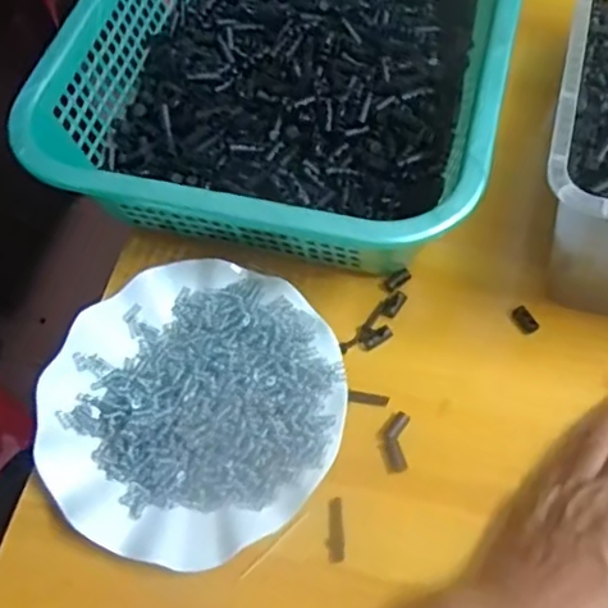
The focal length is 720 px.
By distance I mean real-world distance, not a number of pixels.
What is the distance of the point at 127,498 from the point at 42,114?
0.246 meters

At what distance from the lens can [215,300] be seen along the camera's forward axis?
18.51 inches

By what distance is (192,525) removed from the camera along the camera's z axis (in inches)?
16.24

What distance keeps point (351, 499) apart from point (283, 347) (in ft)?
0.328

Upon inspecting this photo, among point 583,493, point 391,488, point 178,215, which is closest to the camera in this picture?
point 583,493

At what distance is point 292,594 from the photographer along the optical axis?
1.342 feet

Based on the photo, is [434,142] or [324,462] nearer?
[324,462]

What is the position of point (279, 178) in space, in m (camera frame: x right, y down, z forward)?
(-0.016, -0.083, 0.467)

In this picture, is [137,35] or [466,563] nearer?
[466,563]

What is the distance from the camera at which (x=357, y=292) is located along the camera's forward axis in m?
0.491

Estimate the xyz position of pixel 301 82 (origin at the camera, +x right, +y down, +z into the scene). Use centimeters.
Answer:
(-0.2, -15.8, 50.3)

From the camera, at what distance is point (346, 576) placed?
1.349 ft

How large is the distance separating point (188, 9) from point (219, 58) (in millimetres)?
97

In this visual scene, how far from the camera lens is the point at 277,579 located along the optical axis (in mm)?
412

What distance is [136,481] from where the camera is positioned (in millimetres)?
427

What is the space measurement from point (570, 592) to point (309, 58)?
380 mm

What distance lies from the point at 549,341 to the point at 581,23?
19.7cm

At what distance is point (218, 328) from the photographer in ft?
1.522

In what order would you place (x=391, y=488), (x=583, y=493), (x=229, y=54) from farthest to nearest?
(x=229, y=54) > (x=391, y=488) > (x=583, y=493)

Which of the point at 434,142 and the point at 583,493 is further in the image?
the point at 434,142

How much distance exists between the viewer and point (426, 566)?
410 mm

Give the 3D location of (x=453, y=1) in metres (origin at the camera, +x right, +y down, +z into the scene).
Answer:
(0.125, -0.253, 0.582)

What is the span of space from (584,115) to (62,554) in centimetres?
41.2
